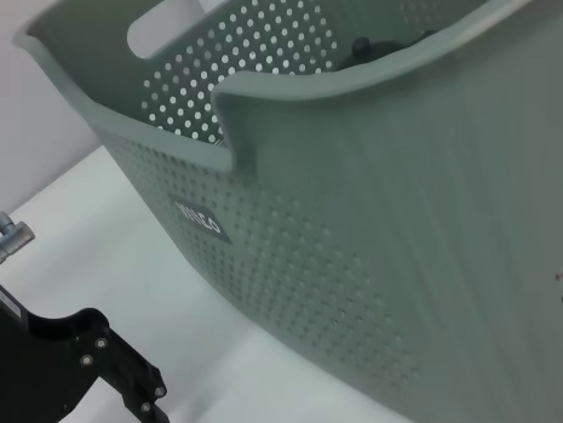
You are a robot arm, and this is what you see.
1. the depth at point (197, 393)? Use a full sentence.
In this image, the depth of point (197, 393) is roughly 422 mm.
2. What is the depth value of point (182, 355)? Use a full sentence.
From where the picture was taken, point (182, 355) is about 455 mm away.
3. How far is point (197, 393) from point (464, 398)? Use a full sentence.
A straight line from point (197, 393) to point (464, 398) would be 193 mm long.
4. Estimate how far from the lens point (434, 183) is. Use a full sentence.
From the viewpoint of this photo, point (434, 183) is 204 mm away.
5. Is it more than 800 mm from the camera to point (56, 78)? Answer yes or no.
no
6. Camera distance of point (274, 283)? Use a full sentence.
The camera depth at point (274, 283) is 333 mm.
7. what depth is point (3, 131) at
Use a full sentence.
Looking through the camera, point (3, 131) is about 743 mm away.
